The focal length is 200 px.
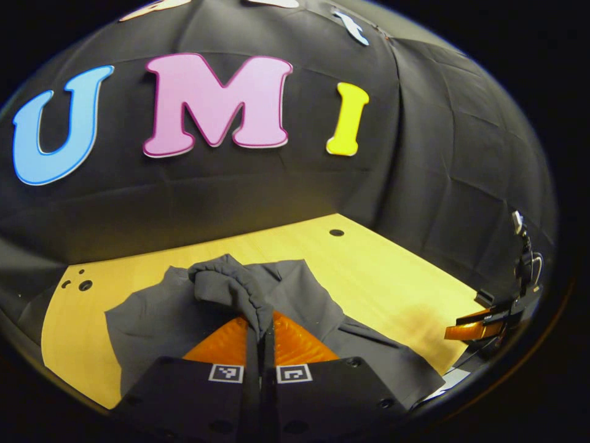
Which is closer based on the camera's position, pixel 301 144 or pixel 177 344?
pixel 177 344

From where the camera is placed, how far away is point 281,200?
618 millimetres

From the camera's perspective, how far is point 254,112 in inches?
15.86

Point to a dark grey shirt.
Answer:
[158, 317]

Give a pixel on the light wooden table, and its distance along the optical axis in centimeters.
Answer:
[391, 277], 44.0 centimeters

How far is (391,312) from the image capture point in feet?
1.10

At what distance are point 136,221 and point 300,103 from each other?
57.2cm

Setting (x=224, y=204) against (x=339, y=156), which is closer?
(x=224, y=204)

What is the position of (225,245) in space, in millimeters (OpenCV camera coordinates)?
(-204, 82, 549)

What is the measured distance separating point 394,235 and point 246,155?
63.7 cm

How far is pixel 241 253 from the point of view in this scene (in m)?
0.52

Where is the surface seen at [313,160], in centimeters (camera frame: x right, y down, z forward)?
(6.1, -21.4, 58.8)

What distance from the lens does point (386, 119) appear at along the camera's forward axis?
2.010 ft

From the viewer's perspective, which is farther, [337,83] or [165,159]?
[337,83]

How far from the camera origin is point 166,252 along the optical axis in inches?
19.07

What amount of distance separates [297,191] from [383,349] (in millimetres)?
545

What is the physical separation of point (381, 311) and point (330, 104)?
0.63 meters

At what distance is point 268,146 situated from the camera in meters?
0.48

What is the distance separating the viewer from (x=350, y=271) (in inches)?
18.34
